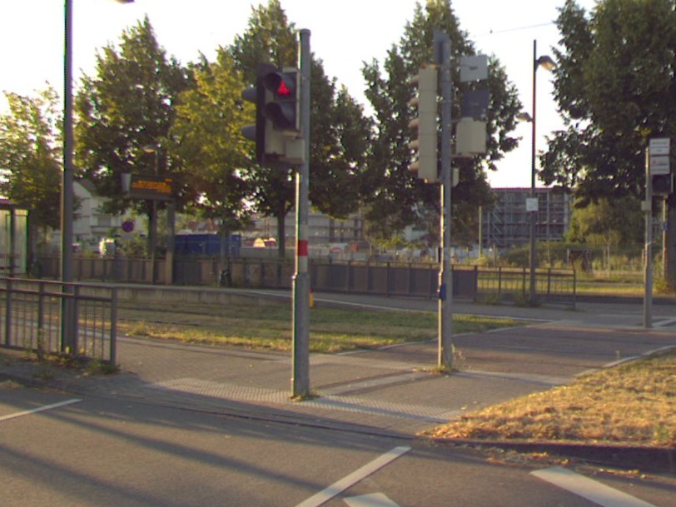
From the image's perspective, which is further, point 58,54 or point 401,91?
point 401,91

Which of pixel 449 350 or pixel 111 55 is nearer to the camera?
pixel 449 350

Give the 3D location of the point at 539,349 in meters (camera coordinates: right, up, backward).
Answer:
(2.99, -1.39, -12.07)

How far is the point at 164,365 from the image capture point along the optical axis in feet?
35.1

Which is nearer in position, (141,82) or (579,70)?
(579,70)

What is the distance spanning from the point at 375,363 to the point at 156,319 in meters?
9.21

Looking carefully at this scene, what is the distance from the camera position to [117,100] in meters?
45.8

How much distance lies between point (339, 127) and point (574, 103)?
1379cm

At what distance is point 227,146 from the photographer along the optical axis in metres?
25.7

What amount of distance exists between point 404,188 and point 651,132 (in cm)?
1186

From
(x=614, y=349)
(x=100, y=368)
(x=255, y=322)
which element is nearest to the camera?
(x=100, y=368)

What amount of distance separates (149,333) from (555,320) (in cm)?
811

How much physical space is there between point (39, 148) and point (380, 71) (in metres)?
13.0

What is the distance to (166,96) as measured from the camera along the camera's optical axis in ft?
154

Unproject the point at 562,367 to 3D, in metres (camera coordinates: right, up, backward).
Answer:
(2.79, -1.39, -10.09)

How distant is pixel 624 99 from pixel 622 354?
60.8 ft

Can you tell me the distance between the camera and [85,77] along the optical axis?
46.1 meters

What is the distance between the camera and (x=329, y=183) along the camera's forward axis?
125ft

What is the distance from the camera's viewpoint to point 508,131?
34.7 m

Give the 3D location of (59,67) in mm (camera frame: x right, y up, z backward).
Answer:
(-3243, 2166, -10586)

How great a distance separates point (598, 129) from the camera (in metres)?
32.0

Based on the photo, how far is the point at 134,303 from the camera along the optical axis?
82.2ft

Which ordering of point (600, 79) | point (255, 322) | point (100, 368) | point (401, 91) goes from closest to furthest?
point (100, 368) → point (255, 322) → point (600, 79) → point (401, 91)
